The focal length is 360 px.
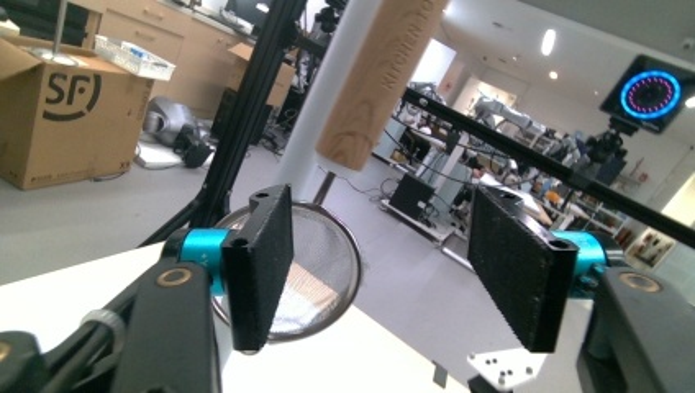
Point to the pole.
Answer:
(312, 138)

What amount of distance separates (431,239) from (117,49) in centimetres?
252.5

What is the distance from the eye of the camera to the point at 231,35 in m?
2.96

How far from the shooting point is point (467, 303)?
2.33 metres

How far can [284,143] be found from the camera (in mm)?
3434

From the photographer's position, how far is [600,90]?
14.938ft

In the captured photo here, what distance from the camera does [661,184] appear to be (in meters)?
4.91

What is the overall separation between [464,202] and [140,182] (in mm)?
2758

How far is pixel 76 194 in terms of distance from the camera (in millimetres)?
1546

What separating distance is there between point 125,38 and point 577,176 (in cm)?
268.6

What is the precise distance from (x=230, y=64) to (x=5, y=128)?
196.2cm

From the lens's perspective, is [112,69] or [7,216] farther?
[112,69]

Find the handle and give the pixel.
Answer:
[377,77]

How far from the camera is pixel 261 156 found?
10.171 ft

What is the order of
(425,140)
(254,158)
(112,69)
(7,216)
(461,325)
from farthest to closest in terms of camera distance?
(425,140) > (254,158) > (461,325) > (112,69) > (7,216)

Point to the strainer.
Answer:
(317,274)

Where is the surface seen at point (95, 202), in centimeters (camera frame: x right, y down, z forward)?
(-110.9, 2.5, 155.5)

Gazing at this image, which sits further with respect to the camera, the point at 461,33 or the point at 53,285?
the point at 461,33

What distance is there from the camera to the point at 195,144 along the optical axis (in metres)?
2.21

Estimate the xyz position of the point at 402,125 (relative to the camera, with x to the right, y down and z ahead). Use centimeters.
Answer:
(77.8, -101.8, 507.8)
